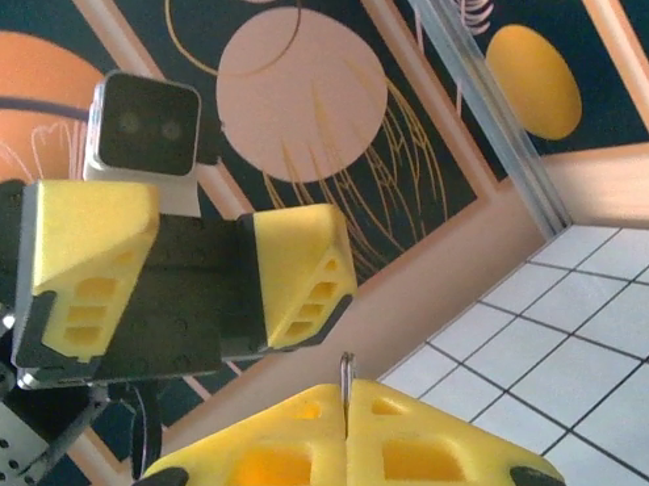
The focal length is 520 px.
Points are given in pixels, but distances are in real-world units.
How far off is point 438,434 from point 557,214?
33.47 inches

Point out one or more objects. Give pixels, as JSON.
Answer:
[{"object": "keyring", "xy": [344, 371]}]

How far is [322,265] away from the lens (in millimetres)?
178

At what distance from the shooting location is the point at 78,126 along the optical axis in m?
0.687

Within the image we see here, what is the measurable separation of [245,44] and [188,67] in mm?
87

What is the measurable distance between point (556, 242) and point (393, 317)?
10.81 inches

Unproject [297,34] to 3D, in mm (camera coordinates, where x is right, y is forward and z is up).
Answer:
(-39, 746, 304)

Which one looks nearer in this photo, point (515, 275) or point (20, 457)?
point (20, 457)

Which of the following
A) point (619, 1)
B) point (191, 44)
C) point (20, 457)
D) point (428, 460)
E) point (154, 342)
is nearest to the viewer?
point (428, 460)

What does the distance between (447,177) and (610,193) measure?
234 mm

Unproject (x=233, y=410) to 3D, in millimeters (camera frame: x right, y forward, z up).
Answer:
(-130, 752, -238)

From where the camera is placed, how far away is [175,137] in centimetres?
23.2

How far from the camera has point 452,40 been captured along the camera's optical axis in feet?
2.544

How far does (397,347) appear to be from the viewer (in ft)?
2.632

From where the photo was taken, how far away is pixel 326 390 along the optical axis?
86 mm

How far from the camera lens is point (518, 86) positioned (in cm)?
75.1

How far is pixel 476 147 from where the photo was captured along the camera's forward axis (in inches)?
32.40

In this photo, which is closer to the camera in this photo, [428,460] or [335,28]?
[428,460]
